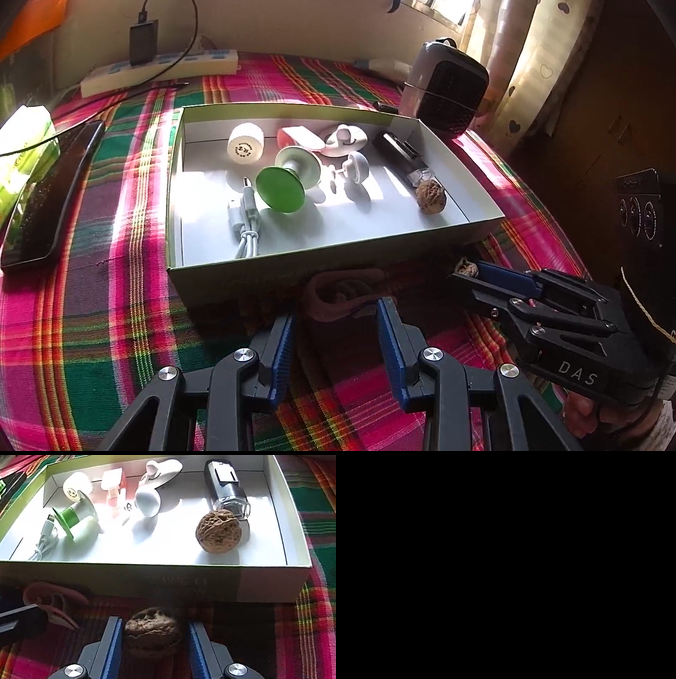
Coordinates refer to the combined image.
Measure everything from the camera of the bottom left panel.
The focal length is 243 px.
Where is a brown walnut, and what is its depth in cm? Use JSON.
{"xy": [152, 634], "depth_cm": 11.0}
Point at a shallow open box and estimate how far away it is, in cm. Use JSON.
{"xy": [272, 574], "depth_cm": 10.9}
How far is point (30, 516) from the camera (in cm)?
23.5
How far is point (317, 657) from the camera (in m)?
0.104
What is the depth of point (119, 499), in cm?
21.2
